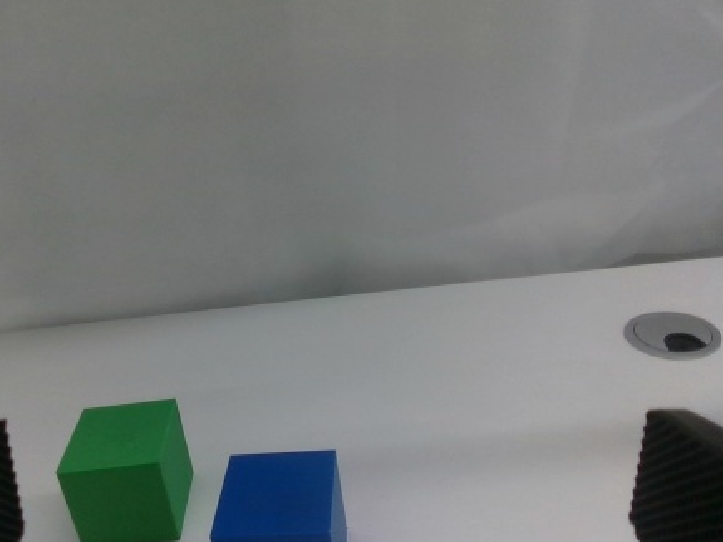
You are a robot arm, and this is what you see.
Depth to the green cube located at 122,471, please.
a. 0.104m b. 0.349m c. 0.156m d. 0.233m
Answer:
b.
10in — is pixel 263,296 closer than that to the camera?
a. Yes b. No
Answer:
b.
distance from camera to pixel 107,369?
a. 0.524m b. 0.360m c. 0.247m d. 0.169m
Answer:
a.
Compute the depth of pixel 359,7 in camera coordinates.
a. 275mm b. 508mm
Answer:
b.
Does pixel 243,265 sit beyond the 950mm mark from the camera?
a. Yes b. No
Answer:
b.
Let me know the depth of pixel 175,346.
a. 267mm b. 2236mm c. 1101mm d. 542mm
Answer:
d.
